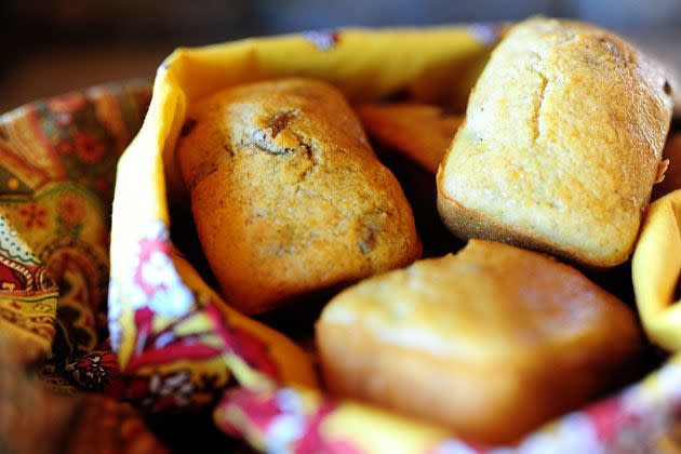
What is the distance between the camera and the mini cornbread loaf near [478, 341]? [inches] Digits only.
9.5
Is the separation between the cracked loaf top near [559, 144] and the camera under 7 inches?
No.
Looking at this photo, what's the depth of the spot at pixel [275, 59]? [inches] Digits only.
14.1
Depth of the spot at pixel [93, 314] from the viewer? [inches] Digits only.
12.7
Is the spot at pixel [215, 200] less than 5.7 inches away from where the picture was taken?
No.
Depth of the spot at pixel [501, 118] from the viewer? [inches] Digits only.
11.6
